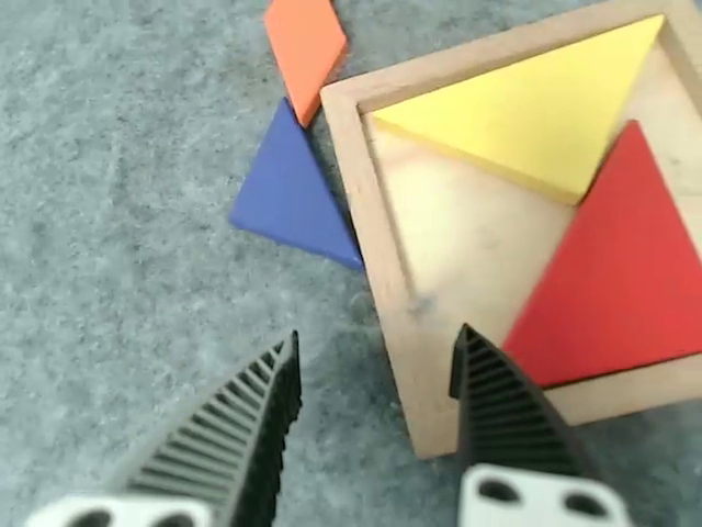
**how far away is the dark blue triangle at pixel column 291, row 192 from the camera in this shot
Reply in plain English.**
0.161m from the camera.

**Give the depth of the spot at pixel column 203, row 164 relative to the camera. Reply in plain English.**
That's 0.178m.

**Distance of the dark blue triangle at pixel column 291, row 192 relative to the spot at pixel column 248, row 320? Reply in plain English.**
I'd say 0.044m.

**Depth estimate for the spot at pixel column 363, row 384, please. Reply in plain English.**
Roughly 0.151m from the viewpoint.

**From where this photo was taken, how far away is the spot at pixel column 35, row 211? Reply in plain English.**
Approximately 0.183m.

